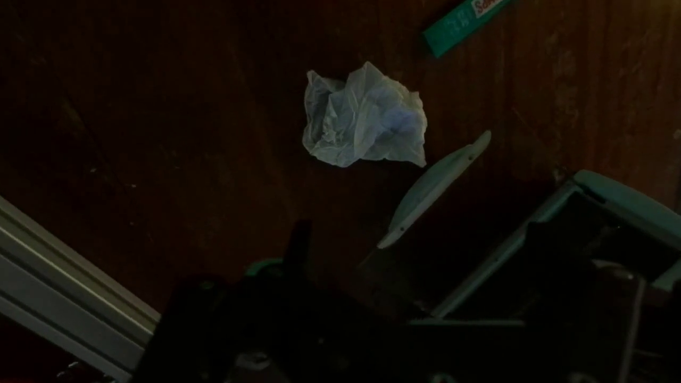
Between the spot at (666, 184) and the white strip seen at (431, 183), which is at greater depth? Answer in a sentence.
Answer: Of the pair the spot at (666, 184) and the white strip seen at (431, 183), the one farther out is the spot at (666, 184).
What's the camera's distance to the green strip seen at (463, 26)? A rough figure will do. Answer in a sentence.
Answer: From the lens, the green strip seen at (463, 26) is about 42 cm away.
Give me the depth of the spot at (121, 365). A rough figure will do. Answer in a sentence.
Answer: The distance from the camera to the spot at (121, 365) comes out to 48 cm.
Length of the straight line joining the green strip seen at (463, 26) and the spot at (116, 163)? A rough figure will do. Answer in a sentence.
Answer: The distance from the green strip seen at (463, 26) to the spot at (116, 163) is 40 cm.
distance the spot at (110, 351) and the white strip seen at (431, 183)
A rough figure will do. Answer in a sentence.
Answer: The actual distance between the spot at (110, 351) and the white strip seen at (431, 183) is close to 44 cm.
